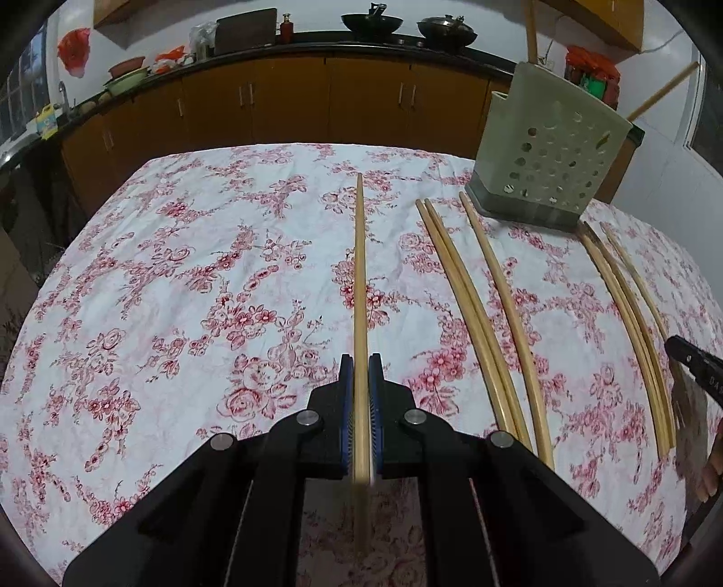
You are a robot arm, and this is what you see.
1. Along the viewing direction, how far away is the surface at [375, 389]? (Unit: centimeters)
9.6 centimeters
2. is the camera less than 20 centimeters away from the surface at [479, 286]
Yes
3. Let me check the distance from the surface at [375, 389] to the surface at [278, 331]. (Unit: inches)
2.7 inches
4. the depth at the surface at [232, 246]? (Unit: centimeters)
18.2 centimeters
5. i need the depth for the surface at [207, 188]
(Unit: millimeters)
234 millimeters
